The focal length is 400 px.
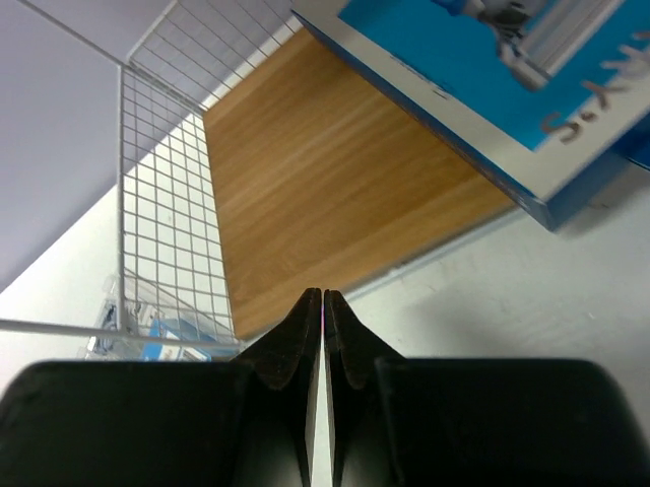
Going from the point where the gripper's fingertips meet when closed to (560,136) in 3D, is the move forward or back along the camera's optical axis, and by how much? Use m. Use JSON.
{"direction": "back", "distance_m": 0.022}

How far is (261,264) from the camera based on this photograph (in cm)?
23.9

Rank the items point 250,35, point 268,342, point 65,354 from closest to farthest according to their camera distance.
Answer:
1. point 268,342
2. point 250,35
3. point 65,354

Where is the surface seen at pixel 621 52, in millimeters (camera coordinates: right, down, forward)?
(93, -59, 124)

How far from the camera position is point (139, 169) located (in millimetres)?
384

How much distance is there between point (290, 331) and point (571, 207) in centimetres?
10.8

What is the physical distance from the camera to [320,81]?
252 millimetres

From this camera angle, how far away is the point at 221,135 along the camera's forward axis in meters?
0.299

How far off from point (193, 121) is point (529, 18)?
278 mm

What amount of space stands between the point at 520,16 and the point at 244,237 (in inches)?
7.18

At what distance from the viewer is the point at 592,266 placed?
154 millimetres

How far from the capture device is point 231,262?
0.255 m

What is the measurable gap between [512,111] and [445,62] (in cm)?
3.8

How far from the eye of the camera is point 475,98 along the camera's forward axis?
148mm

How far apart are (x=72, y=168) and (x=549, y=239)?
409 mm

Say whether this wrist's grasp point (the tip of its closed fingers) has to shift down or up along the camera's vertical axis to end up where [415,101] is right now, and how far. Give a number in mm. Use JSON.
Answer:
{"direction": "up", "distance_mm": 76}

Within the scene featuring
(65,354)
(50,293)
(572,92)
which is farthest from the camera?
(50,293)

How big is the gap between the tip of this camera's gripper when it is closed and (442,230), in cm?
6.9

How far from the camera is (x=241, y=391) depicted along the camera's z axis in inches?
1.55

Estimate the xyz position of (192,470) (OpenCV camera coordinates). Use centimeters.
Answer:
(-1.0, 1.8, 3.0)

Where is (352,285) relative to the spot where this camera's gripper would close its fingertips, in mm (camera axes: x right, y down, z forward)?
(18, 3, 55)

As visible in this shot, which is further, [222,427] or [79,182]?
[79,182]

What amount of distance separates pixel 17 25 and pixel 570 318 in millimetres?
364

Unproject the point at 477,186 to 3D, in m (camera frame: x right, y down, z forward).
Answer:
(0.068, -0.025, 0.176)

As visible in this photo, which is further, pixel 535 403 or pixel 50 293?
pixel 50 293

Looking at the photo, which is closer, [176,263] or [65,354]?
[176,263]

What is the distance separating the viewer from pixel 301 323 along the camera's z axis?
4.18 inches
